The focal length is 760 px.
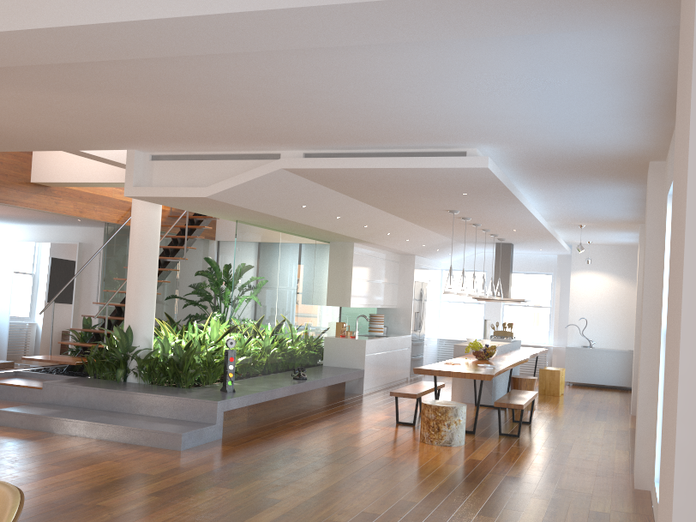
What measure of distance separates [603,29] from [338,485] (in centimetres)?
389

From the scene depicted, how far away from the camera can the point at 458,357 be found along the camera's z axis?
33.4 ft

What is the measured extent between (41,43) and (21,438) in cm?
429

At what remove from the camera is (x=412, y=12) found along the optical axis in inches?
124

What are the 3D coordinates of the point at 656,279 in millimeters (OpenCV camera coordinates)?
(2539, 155, 6227)

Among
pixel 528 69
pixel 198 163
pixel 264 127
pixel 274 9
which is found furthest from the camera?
pixel 198 163

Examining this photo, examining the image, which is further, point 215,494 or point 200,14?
point 215,494

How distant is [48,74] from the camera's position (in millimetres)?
4721

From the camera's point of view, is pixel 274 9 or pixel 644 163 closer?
pixel 274 9

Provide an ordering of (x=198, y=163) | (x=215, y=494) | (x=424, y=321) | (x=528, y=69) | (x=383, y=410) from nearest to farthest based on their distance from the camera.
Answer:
(x=528, y=69), (x=215, y=494), (x=198, y=163), (x=383, y=410), (x=424, y=321)

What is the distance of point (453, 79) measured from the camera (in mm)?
4316

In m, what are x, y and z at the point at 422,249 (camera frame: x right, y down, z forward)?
(1.29, -0.21, 13.22)

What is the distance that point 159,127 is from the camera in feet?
20.0

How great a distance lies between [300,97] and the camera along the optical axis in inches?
193

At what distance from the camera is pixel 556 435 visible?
8614 mm

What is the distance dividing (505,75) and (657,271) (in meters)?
2.86

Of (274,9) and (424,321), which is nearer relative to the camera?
(274,9)

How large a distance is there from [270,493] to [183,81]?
291 cm

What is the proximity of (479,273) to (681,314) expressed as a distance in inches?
567

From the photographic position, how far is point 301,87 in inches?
184

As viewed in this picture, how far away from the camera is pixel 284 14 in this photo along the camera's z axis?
3.25 m

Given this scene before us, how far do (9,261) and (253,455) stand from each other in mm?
8384

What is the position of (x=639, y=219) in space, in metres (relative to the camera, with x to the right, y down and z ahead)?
(3.93, -0.56, 10.18)
